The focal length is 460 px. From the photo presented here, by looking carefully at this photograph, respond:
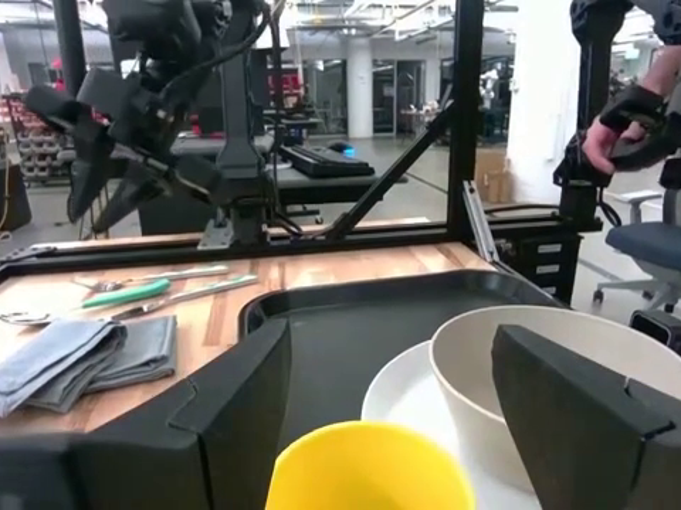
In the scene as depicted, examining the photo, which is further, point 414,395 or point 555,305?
point 555,305

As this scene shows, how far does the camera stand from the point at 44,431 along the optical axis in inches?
14.83

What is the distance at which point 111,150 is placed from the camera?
0.418 m

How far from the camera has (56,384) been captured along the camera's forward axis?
39.8cm

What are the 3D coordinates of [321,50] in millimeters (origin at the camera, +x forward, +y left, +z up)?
(4657, 191, 2072)

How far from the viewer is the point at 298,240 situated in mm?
789

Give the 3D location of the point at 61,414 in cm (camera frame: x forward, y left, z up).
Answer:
(39.5, 24.0, -13.7)

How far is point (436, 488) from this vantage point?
21.9 centimetres

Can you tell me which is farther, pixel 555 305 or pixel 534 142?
pixel 534 142

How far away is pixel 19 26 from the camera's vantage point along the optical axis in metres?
4.173

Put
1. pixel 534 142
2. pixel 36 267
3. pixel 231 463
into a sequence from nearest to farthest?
pixel 231 463 < pixel 36 267 < pixel 534 142

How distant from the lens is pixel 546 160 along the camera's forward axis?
157.71 inches

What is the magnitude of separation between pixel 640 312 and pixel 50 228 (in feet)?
13.642

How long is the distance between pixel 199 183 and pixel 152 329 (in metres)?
0.189

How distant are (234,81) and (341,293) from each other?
35.5cm

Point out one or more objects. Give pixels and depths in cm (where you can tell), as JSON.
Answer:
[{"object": "cup", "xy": [353, 468], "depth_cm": 24.0}, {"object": "white bowl", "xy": [471, 394]}]

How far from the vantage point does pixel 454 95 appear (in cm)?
75.1

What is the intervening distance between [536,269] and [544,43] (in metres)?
3.783
